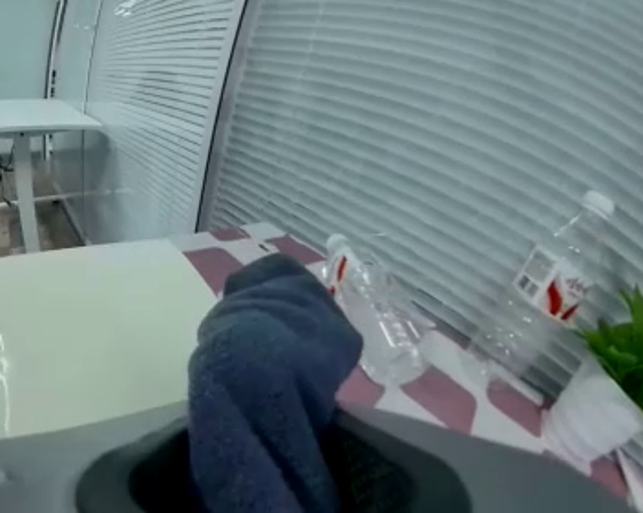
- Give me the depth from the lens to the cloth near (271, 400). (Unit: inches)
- ~2.7 in.
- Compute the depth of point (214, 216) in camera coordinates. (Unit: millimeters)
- ~604 mm.
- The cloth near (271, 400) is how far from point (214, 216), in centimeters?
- ~60.0 cm.
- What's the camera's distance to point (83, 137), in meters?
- ~0.997 m.
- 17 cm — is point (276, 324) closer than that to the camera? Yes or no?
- Yes.
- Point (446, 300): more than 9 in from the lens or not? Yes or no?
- Yes.
